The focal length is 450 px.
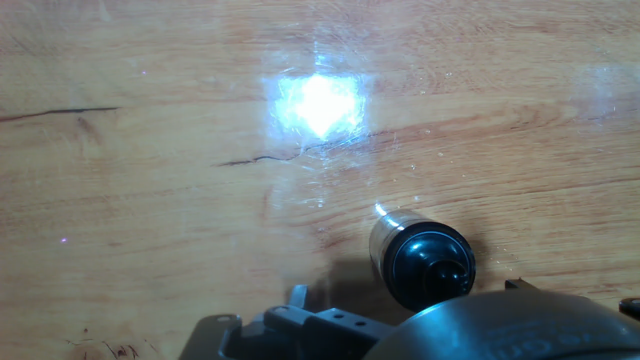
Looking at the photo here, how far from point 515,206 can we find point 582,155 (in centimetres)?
7.8

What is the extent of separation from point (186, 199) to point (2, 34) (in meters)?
0.23

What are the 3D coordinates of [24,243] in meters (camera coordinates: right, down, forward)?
(-0.284, 0.058, 0.427)

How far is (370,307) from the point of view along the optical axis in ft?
1.41

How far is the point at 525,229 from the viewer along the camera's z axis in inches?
16.78

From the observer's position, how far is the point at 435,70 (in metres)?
0.42

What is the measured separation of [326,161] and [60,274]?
0.893ft

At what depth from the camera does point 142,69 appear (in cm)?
42.3

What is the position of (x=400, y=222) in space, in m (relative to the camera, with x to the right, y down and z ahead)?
(0.060, 0.033, 0.366)

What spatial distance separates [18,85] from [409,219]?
379mm

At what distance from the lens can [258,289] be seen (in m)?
0.43

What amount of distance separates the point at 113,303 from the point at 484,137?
382 mm

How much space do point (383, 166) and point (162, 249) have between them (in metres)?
0.22

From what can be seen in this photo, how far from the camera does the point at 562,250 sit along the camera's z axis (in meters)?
0.43

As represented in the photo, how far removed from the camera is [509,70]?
42.3 cm

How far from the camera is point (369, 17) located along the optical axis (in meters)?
0.42

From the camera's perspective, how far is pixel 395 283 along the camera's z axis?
12.18 inches

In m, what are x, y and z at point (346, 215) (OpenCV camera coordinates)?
(0.019, 0.032, 0.426)
